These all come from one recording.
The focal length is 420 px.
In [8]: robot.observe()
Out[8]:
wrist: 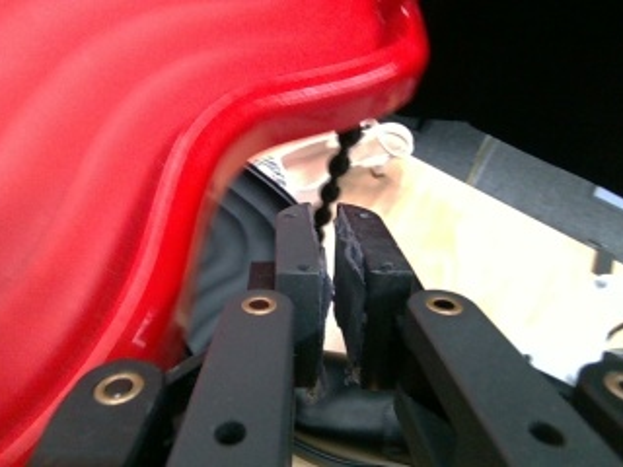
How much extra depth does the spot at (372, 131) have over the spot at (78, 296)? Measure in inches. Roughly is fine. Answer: Approximately 16 inches.
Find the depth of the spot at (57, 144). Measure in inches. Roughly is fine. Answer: It's roughly 4 inches from the lens.
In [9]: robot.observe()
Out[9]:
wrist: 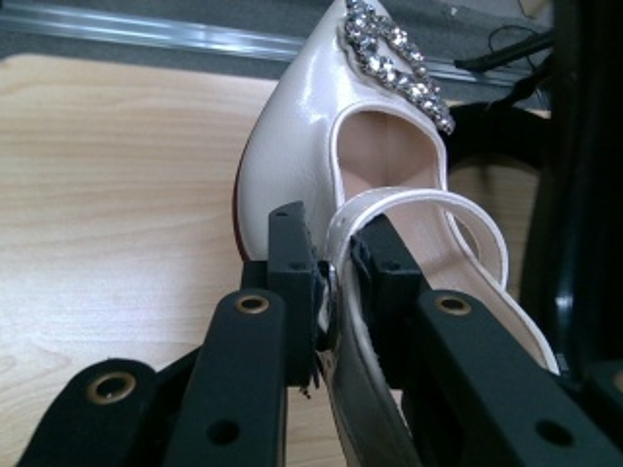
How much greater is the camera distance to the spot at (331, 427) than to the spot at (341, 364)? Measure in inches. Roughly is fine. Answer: 6 inches, approximately.
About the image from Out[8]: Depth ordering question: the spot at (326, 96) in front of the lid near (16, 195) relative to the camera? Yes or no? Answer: No.
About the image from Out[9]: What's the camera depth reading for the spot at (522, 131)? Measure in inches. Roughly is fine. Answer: Looks like 15 inches.
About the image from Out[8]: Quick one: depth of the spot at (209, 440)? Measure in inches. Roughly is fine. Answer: Depth: 2 inches.
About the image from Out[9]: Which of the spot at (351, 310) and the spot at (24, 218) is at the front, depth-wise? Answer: The spot at (351, 310) is nearer the lens.
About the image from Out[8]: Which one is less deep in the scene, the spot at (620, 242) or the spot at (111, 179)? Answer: Should be the spot at (111, 179).
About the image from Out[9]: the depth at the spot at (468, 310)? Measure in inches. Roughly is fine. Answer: About 3 inches.
